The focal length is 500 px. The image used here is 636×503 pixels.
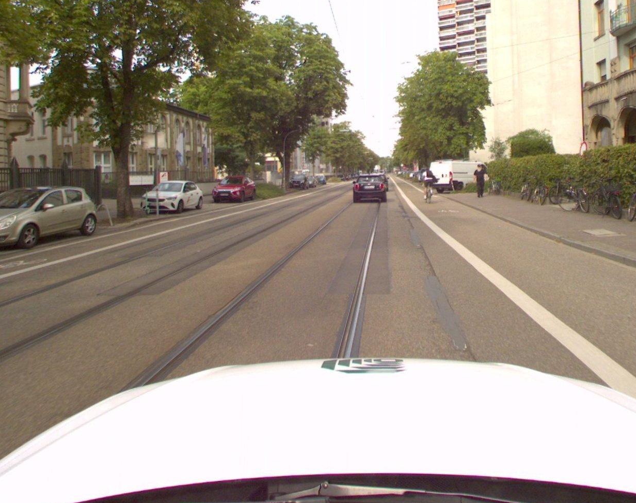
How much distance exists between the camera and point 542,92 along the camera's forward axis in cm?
4129

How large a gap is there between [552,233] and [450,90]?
3329 cm

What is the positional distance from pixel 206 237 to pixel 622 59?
22174 millimetres

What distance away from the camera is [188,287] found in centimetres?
734

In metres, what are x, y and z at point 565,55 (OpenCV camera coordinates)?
(18.14, -14.03, 33.65)

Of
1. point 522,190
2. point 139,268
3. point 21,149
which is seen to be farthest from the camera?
point 21,149

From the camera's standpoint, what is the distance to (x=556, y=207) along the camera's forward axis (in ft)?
56.5

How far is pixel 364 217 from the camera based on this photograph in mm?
16999

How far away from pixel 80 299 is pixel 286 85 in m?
38.6

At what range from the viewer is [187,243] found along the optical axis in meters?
12.2

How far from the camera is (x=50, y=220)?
13616mm

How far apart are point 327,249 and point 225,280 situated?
3072 millimetres

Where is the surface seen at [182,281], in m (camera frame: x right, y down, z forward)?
(-1.96, 0.40, 7.69)

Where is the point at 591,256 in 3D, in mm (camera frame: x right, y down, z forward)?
(4734, 80, 8445)

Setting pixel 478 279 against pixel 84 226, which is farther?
pixel 84 226

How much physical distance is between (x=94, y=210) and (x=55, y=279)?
24.6 feet

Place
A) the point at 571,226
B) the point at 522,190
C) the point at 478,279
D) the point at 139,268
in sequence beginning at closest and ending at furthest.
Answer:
the point at 478,279 → the point at 139,268 → the point at 571,226 → the point at 522,190

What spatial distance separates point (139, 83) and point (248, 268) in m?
13.1

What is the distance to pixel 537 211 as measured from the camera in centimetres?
1648

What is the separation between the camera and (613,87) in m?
20.5

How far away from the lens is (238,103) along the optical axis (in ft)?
115

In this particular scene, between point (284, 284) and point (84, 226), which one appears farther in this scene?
point (84, 226)

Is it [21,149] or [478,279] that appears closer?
[478,279]
